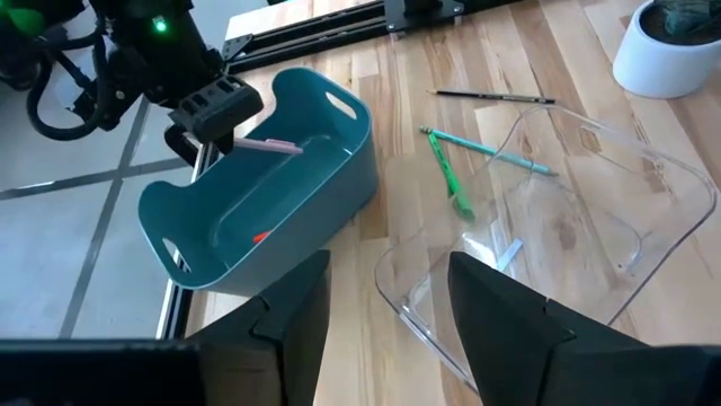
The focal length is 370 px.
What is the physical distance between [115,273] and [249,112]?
1891 millimetres

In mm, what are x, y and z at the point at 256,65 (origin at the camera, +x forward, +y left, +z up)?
(686, 202, 265)

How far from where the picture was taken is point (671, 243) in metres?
0.366

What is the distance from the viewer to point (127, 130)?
2260mm

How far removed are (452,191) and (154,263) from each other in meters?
1.695

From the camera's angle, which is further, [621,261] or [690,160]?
[690,160]

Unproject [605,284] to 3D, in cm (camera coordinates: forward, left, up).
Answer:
(36.6, -24.5, -7.9)

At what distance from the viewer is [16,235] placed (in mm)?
2083

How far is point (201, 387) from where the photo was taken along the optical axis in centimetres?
3.5

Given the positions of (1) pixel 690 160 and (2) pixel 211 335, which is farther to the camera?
(1) pixel 690 160

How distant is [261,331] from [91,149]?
2.805 meters

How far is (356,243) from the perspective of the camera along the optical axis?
1.523ft

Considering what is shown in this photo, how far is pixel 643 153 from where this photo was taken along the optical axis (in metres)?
0.415

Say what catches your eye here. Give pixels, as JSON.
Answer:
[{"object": "pale pink pen", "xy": [268, 143]}]

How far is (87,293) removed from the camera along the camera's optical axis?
174.3 cm

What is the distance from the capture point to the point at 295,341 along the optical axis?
0.217 ft

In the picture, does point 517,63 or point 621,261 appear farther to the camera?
point 517,63

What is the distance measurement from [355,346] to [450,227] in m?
0.177
